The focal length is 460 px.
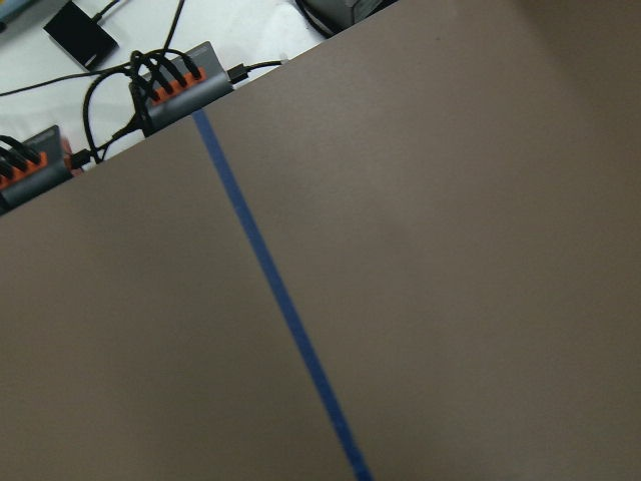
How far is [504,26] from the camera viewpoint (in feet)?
1.122

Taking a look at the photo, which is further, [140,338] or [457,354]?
[140,338]

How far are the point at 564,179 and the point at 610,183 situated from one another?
3.0cm

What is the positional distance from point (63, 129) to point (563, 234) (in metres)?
0.473

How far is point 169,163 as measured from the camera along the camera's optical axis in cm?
35.3

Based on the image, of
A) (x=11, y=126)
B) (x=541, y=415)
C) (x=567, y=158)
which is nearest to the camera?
(x=541, y=415)

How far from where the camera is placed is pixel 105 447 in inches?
12.91

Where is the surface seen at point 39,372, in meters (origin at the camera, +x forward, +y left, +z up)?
(0.341, 0.208, -0.098)

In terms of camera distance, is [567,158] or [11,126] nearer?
[567,158]

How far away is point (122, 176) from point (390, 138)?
20.5 centimetres

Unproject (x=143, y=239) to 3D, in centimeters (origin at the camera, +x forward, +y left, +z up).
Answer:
(34.7, 13.3, -0.1)

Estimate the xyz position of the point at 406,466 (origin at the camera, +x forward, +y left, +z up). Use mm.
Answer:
(307, -56, -151)

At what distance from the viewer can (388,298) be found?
324 millimetres

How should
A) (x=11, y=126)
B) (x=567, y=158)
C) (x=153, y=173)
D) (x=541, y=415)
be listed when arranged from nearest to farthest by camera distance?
(x=541, y=415) < (x=567, y=158) < (x=153, y=173) < (x=11, y=126)

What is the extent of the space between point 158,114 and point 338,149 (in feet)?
0.618

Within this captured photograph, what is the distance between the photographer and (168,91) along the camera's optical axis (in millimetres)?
426

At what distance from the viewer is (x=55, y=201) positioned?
1.175 feet

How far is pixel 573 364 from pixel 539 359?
22 millimetres

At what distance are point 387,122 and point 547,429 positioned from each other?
235mm

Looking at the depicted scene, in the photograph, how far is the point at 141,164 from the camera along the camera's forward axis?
0.355 meters

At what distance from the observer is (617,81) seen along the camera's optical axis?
328 mm

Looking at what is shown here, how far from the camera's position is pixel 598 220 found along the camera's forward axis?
1.039 feet

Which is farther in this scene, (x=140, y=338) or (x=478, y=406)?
(x=140, y=338)
